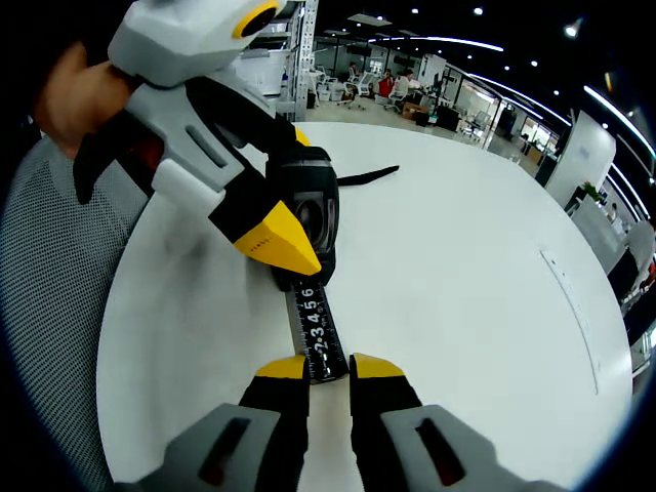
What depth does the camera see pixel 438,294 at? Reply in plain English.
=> Maybe 16.8 cm.
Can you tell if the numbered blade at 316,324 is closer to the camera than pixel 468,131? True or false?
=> True
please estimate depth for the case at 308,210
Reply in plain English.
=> I'd say 12.8 cm.
